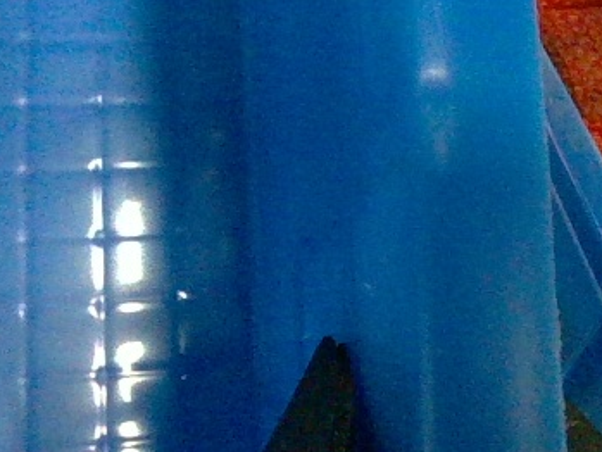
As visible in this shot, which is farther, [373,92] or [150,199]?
[150,199]

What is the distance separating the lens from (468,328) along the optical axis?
0.068 metres

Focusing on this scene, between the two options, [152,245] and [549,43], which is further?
[549,43]

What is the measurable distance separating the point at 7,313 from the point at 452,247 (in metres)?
0.170

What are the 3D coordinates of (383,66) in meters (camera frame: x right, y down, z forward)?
(0.009, -0.017, 0.073)

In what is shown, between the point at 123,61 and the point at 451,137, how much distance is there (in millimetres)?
174

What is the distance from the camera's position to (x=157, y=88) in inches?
8.67

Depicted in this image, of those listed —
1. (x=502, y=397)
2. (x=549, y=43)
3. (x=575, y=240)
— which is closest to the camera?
(x=502, y=397)

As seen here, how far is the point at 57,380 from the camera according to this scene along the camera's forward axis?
0.663 feet

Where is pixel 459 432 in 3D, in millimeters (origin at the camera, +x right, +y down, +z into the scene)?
(16, 21, 68)

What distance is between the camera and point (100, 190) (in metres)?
0.214

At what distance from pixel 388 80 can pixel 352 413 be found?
38 mm

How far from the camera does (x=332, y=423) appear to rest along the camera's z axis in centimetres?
7.6

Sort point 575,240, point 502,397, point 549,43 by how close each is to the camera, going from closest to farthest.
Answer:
point 502,397 → point 575,240 → point 549,43

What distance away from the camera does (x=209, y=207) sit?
219 mm

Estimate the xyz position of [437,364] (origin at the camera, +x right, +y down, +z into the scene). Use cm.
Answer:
(1.4, 1.4, 6.9)

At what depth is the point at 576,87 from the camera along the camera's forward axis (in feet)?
1.201

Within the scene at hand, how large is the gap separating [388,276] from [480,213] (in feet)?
0.044

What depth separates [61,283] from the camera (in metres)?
0.208

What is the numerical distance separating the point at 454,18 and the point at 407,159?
15 mm

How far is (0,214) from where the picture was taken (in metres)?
0.212

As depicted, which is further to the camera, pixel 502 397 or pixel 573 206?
pixel 573 206
